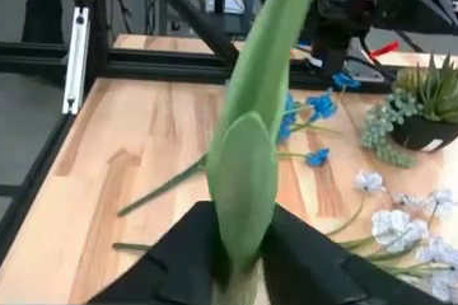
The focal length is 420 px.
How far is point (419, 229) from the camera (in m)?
0.373
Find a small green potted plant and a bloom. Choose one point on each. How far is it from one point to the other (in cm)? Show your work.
Small green potted plant: at (444, 88), depth ≈ 45.6 cm
Bloom: at (317, 156), depth ≈ 48.8 cm
Gap across the image ≈ 15.3 cm
Depth gap = 48.8 - 45.6 = 3.2 cm
Distance = √(gap across the image² + depth gap²) = √(15.3² + 3.2²) = 15.6 cm
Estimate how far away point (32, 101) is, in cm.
209.6
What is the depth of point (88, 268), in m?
0.350
